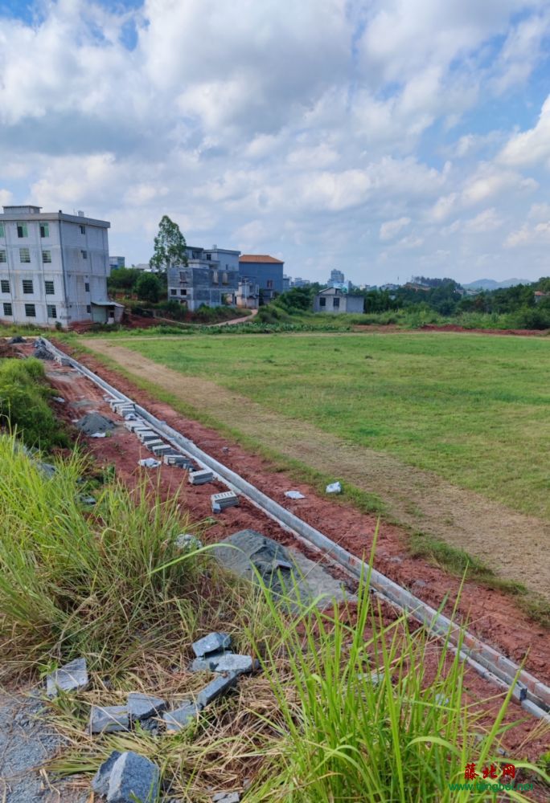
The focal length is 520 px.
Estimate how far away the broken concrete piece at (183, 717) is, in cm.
252.1
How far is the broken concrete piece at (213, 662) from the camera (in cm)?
282.6
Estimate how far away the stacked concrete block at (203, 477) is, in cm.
673.4
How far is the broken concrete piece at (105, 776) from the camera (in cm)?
219.7
